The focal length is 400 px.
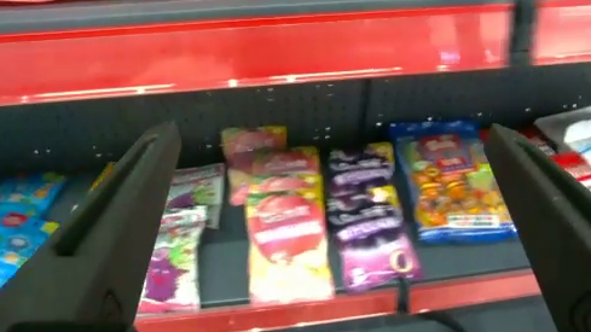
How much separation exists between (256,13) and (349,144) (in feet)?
1.66

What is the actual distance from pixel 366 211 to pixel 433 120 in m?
0.23

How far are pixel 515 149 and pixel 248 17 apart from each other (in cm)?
16.0

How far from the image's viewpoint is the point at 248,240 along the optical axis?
0.59m

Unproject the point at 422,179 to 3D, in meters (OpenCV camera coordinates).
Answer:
(0.197, 0.021, 0.614)

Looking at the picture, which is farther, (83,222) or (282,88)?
(282,88)

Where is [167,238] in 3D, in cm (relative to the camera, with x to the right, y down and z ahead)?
(-17.9, 10.2, 56.2)

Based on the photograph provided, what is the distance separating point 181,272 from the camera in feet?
1.76

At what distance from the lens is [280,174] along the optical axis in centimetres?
64.0

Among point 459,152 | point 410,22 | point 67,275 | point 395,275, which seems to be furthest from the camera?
point 459,152

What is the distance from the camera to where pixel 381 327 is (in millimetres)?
883

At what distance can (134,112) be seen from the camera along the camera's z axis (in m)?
0.63

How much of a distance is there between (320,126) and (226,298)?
320 millimetres

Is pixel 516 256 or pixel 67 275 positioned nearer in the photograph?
pixel 67 275

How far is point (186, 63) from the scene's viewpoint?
22.2 centimetres

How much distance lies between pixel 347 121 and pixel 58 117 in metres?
0.46

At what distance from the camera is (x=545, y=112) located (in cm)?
73.2

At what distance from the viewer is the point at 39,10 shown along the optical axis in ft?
0.75

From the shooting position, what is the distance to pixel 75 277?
0.08 m

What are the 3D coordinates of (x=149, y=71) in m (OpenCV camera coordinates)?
(-0.082, -0.053, 0.223)

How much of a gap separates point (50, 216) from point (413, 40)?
24.33 inches

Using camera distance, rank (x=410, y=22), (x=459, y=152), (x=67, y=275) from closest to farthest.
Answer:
1. (x=67, y=275)
2. (x=410, y=22)
3. (x=459, y=152)

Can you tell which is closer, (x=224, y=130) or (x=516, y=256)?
(x=516, y=256)
